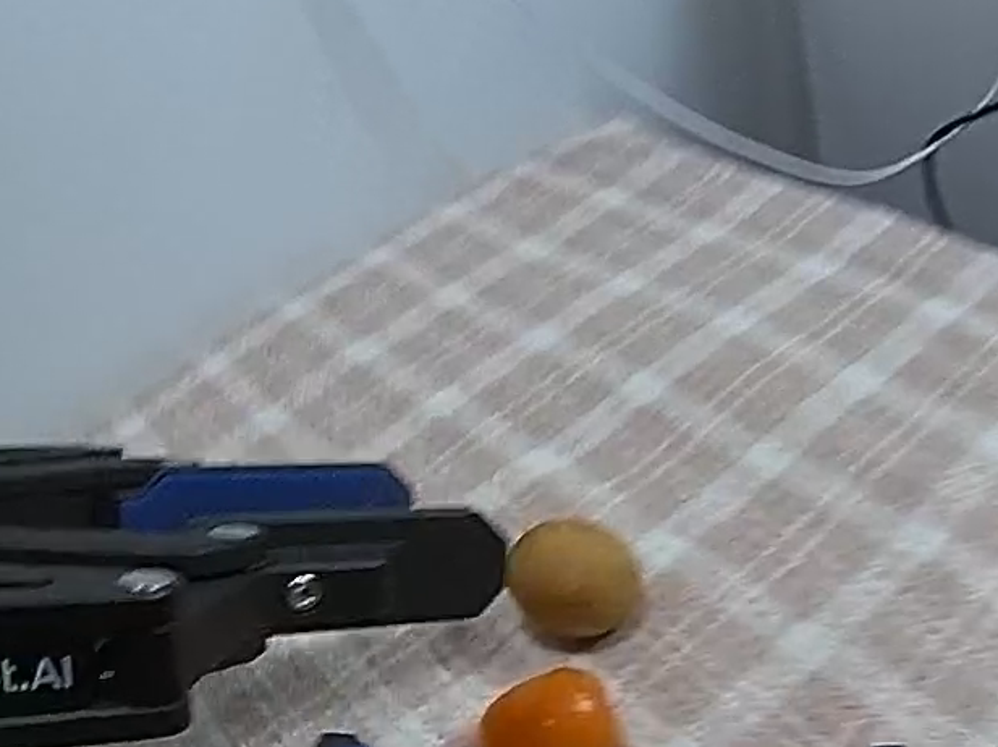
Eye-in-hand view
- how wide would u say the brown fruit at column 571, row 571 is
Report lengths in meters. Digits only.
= 0.027
